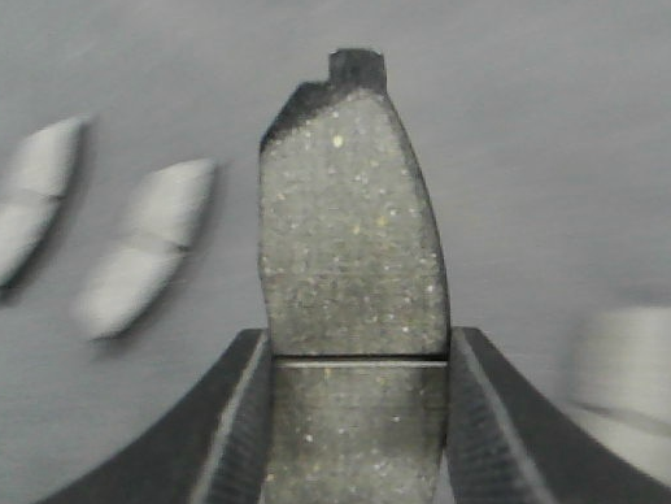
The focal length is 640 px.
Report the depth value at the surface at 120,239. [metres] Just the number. 0.355
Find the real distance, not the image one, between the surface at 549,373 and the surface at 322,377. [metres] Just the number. 0.188
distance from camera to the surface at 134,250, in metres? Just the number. 0.336
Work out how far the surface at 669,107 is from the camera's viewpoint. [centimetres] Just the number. 30.3
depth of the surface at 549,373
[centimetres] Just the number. 27.8
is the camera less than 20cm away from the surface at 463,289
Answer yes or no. No
